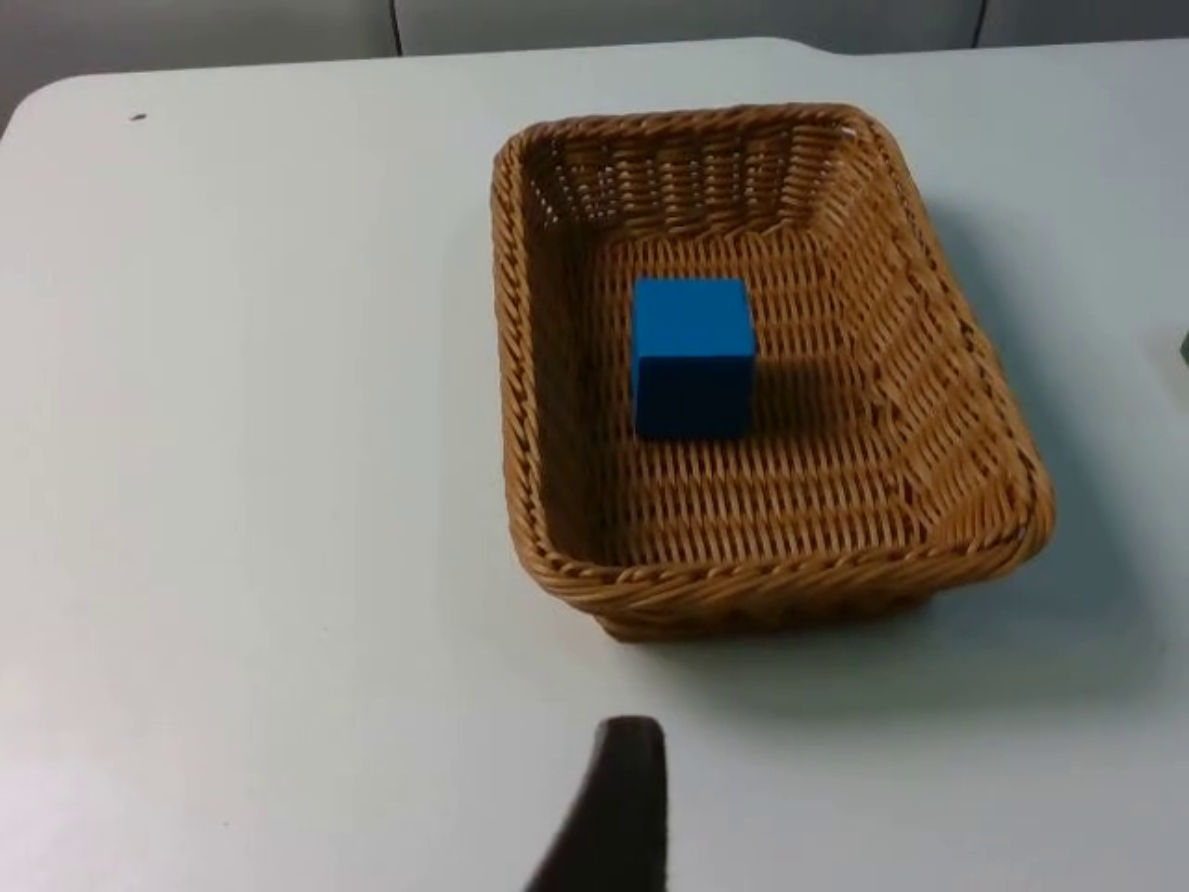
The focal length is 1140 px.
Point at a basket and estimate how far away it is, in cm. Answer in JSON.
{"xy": [781, 591], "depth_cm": 39.6}
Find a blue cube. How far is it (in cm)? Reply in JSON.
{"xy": [692, 355], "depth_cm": 47.3}
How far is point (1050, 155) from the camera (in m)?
0.665
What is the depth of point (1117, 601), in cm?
46.7
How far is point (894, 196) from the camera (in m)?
0.538
